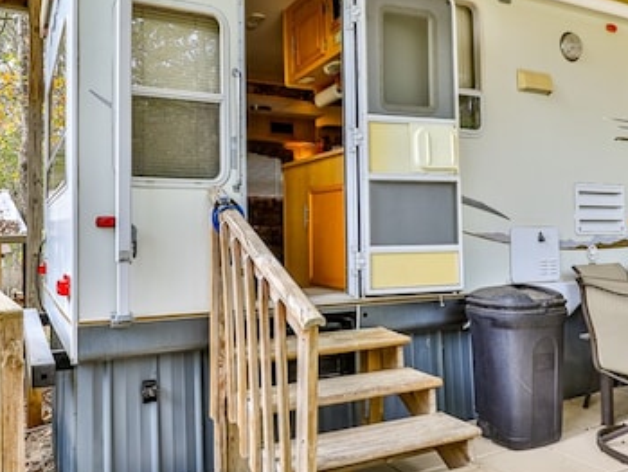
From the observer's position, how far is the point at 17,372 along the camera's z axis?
230 cm

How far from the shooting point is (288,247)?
455 centimetres

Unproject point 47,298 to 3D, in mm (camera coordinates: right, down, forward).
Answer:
(-1947, 449, 3879)

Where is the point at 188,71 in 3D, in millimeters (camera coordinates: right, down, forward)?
(-676, -880, 2855)

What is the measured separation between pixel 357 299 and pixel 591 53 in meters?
2.99

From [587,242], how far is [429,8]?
7.62 ft

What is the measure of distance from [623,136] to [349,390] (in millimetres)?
3582

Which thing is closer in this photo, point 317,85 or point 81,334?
point 81,334

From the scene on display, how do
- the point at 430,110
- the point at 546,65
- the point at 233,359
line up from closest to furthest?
the point at 233,359 < the point at 430,110 < the point at 546,65

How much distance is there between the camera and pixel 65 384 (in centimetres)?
260

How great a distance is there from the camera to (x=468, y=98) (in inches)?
155

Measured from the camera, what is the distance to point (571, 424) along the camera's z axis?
3809mm

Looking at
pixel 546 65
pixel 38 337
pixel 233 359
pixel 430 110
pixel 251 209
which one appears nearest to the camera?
pixel 233 359

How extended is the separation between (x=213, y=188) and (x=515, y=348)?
195 centimetres

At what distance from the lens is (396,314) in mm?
3440

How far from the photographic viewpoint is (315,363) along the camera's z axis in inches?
70.6

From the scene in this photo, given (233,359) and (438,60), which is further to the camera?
(438,60)

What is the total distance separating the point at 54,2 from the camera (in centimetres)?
373

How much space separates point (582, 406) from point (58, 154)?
13.7 ft

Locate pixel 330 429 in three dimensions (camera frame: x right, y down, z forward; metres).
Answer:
(0.08, 1.13, 3.29)

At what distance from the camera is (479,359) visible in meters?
3.44

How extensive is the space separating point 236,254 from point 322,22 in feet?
8.46

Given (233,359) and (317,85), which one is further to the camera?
(317,85)
